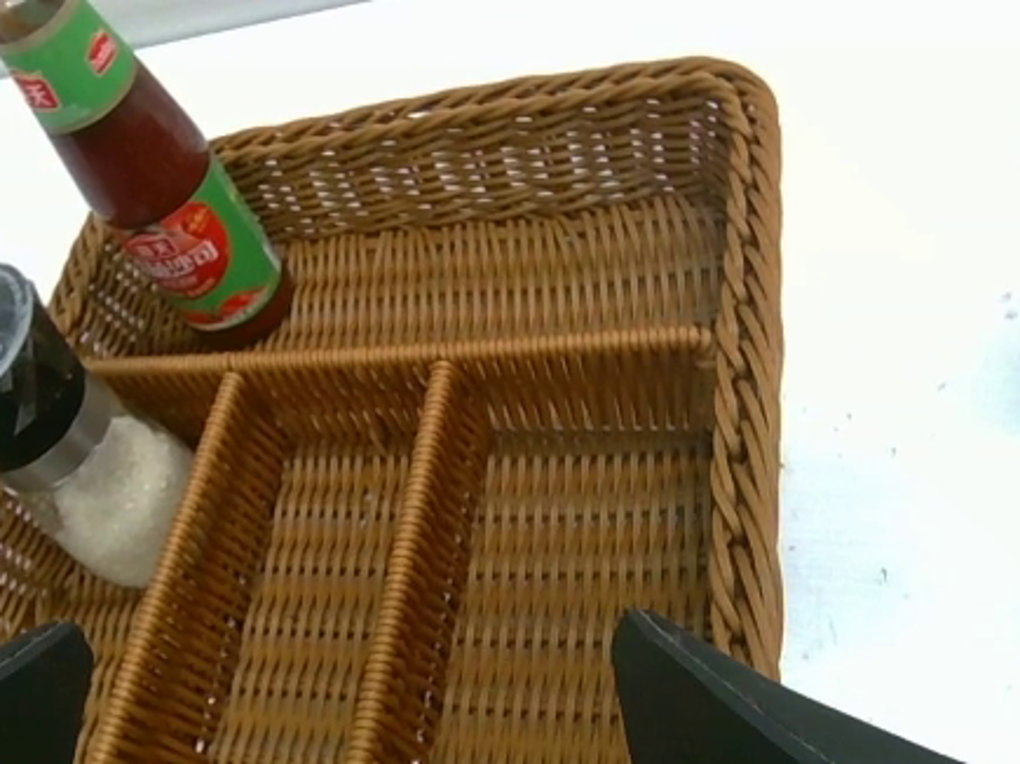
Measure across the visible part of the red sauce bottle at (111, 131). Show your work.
Actual size ~ 4.5 cm
Edges: (65, 163), (168, 94)
Size in the image = sqrt((168 - 65)**2 + (163 - 94)**2) = 124 px
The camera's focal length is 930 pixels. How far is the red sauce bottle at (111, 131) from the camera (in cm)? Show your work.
Distance from the camera = focal length * actual size / size in the image = 930 * 4.5 / 124 = 33.8 cm
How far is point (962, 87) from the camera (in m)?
0.36
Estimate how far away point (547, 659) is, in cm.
30.2
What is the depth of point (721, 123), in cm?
32.3
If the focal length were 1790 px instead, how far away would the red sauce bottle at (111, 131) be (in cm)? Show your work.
Distance from the camera = focal length * actual size / size in the image = 1790 * 4.5 / 124 = 65.0 cm
